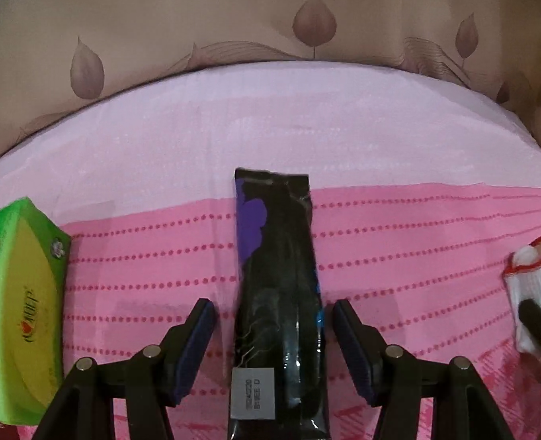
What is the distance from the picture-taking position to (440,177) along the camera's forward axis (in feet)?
0.54

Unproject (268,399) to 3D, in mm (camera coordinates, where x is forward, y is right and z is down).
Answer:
(84, -1, 76)

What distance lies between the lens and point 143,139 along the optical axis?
191mm

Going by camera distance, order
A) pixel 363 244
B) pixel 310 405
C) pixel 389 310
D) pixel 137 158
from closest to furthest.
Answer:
pixel 310 405 < pixel 389 310 < pixel 363 244 < pixel 137 158

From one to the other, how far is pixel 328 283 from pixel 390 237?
51 millimetres

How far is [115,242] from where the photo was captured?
139 millimetres

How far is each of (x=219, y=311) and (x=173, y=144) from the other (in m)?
0.14

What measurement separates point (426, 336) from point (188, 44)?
343mm

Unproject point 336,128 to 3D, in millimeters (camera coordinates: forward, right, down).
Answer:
(190, 55, -78)

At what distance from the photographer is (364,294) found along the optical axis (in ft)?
0.40

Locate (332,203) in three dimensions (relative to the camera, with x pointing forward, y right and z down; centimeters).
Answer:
(15.0, 3.9, -1.0)

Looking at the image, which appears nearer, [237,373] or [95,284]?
[237,373]

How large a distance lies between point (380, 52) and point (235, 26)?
0.18m

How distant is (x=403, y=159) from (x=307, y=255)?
0.409ft

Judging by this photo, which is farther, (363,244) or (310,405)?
(363,244)

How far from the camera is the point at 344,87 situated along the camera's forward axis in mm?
227

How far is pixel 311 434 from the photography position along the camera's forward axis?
0.08m

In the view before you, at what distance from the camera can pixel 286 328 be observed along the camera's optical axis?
99mm

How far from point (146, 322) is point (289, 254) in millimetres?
87

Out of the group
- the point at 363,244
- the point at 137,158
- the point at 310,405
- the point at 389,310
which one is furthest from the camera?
the point at 137,158

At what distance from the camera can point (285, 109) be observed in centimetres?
20.3

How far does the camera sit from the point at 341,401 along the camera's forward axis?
9.2cm

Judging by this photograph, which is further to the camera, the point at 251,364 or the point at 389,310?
the point at 389,310
